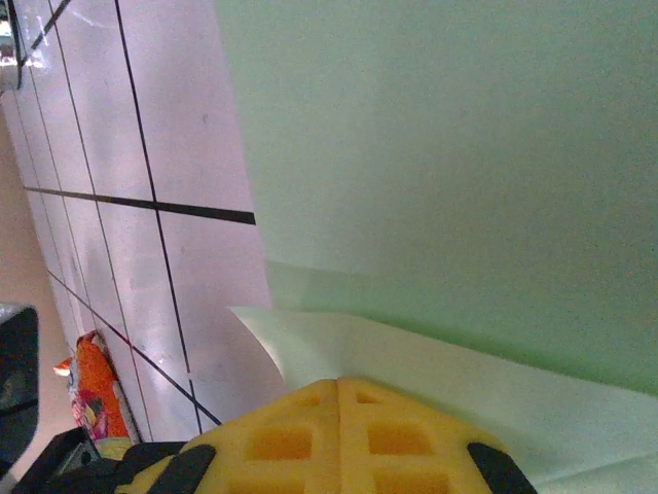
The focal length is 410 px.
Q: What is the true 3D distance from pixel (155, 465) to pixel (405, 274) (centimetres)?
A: approx 10.2 centimetres
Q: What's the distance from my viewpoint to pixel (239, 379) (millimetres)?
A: About 159 millimetres from the camera.
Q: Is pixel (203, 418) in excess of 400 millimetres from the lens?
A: no
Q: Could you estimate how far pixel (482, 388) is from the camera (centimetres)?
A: Looks like 7.4 centimetres.
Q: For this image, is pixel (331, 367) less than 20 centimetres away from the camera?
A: yes
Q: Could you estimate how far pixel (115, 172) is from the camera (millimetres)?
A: About 210 millimetres.
